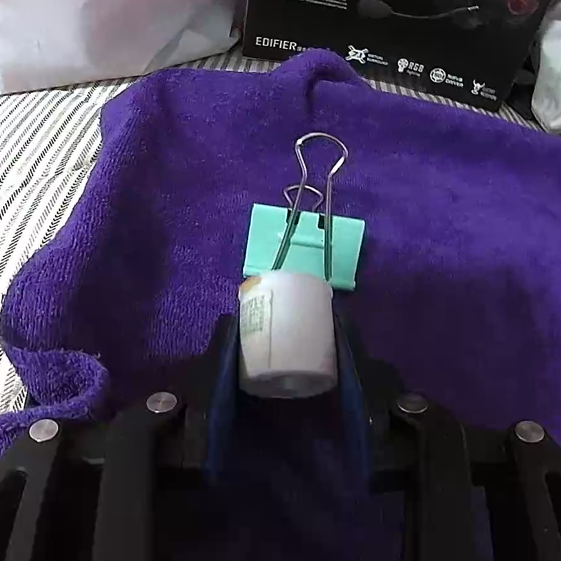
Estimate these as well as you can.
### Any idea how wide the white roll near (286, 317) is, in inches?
My estimate is 1 in.

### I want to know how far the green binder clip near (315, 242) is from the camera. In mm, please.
About 137 mm.

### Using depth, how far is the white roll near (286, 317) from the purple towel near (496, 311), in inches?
I'd say 4 in.

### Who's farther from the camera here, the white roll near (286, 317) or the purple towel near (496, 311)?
The purple towel is further.

